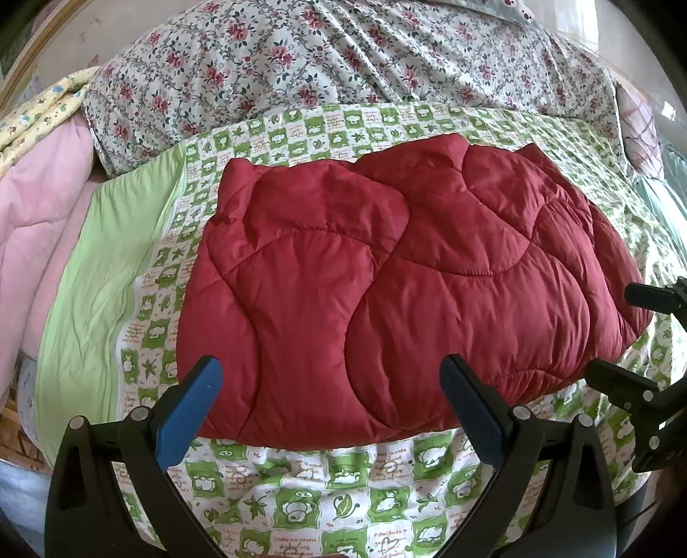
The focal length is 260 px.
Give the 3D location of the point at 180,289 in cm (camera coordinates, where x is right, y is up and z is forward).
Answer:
(-20.9, -1.1, 32.6)

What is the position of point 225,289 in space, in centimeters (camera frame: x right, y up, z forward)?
(-8.8, -0.7, 20.9)

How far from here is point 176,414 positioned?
0.067 meters

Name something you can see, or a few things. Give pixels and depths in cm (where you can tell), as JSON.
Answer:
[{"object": "red quilted coat", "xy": [399, 292], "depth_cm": 17.6}, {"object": "sheet", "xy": [326, 485], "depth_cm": 18.6}, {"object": "flowered quilt", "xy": [344, 56], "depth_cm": 39.8}, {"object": "plain light green band", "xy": [103, 275]}, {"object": "pink blanket", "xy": [34, 215]}]

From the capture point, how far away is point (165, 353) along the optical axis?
270mm

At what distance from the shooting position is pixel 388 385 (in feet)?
0.504

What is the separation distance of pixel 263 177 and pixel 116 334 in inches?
11.86

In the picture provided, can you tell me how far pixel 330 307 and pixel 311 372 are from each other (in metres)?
0.046

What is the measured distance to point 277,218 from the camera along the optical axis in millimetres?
239

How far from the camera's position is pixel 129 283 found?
13.85 inches

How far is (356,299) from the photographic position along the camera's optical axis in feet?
0.597

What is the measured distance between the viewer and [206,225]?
0.264 m

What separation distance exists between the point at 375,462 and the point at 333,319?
0.484 feet

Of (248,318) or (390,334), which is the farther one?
(248,318)

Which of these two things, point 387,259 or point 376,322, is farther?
point 387,259

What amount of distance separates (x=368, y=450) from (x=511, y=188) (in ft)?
0.948

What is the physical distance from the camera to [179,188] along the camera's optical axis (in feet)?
1.578

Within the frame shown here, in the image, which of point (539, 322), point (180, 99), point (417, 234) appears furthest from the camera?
point (180, 99)
